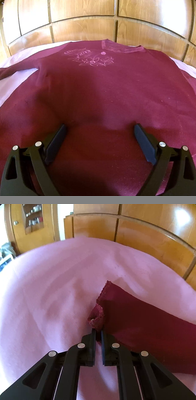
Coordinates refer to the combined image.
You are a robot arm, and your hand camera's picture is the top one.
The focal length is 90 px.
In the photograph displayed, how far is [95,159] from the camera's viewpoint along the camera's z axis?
7.8cm

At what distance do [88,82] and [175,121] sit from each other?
0.151m

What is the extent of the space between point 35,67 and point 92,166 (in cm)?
27.1

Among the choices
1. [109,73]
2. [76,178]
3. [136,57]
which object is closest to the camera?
[76,178]

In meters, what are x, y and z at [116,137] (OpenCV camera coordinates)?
(0.021, 0.044, 0.098)

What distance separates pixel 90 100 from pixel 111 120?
39 millimetres

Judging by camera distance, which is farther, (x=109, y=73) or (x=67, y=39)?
(x=67, y=39)

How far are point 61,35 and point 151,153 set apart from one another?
635 millimetres

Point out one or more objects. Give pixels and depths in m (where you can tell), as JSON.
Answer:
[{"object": "dark red long-sleeved shirt", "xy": [99, 93], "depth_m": 0.132}, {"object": "pink sheet", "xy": [1, 93]}]

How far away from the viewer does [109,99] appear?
125 millimetres

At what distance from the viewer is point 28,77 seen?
0.176 metres

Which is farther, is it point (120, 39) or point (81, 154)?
point (120, 39)

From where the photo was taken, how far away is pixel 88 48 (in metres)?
0.250

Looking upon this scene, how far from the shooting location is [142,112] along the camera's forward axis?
114 mm

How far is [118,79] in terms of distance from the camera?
15.3 centimetres

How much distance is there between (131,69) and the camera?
0.177m

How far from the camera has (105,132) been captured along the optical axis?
0.335 feet

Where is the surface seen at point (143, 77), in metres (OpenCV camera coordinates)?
(0.087, -0.041, 0.163)
